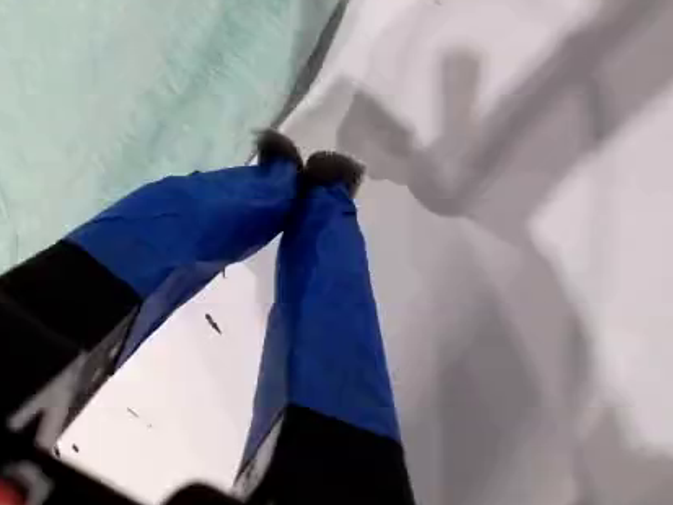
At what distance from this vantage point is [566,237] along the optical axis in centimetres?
15.8

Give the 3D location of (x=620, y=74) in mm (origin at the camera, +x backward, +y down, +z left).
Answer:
(-147, -32, -50)

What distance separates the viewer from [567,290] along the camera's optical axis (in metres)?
0.160

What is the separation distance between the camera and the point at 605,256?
0.510 feet

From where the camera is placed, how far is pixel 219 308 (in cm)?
20.8

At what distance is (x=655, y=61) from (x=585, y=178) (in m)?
0.024

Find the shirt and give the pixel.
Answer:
(103,23)

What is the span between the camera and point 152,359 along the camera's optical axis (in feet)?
0.738

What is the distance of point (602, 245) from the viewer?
0.508 ft

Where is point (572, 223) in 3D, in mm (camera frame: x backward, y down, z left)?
(-157, -5, -45)

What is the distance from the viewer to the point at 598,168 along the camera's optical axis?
15.2 cm

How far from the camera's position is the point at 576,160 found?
154 millimetres
